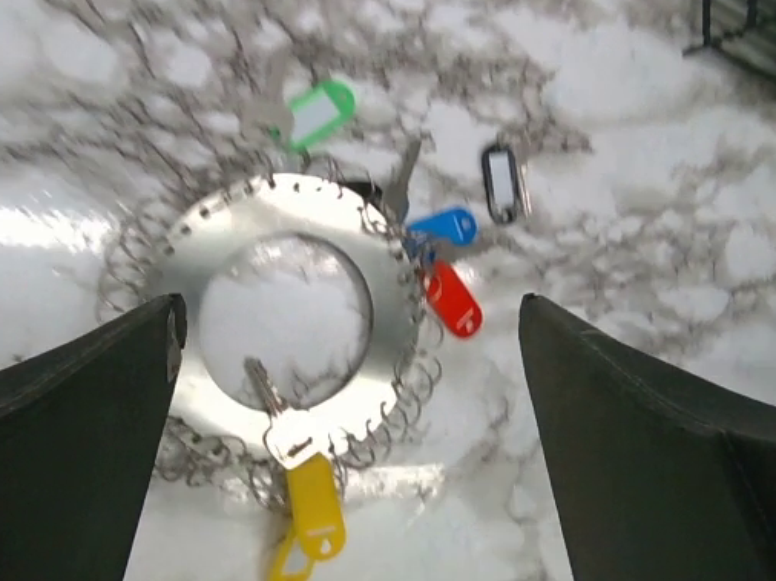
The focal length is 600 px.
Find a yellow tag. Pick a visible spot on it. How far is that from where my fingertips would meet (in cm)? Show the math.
Where the fingertips would meet: at (349, 311), depth ~ 14.9 cm
Yellow tag: at (318, 518), depth ~ 26.8 cm
Ahead = object depth - fingertip depth = 26.8 - 14.9 = 11.9 cm
Right of the fingertips ~ -1.9 cm
Down from the fingertips ~ 10.8 cm
Total distance = sqrt(ahead**2 + right**2 + down**2) = sqrt(11.9**2 + (-1.9)**2 + 10.8**2) = 16.2 cm
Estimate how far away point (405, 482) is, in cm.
31.4
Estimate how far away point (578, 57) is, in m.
0.390
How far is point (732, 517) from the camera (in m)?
0.062
